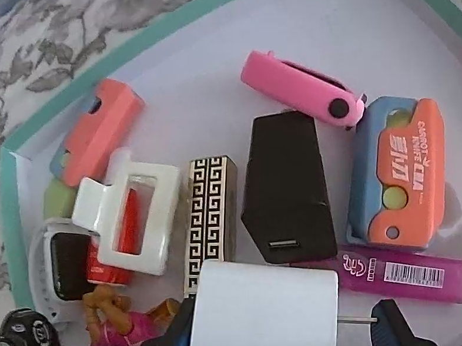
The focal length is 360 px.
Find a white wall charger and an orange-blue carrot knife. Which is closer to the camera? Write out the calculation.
White wall charger: pixel (263, 335), depth ≈ 9.5 cm
Orange-blue carrot knife: pixel (402, 173), depth ≈ 14.4 cm
Depths: 9.5 < 14.4
Closer to the camera: white wall charger
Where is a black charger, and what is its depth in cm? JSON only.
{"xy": [287, 187], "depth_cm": 12.4}
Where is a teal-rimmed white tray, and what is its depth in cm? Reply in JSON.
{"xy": [454, 53], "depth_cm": 17.4}
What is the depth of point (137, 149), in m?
0.198
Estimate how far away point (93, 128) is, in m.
0.185
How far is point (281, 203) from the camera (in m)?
0.120
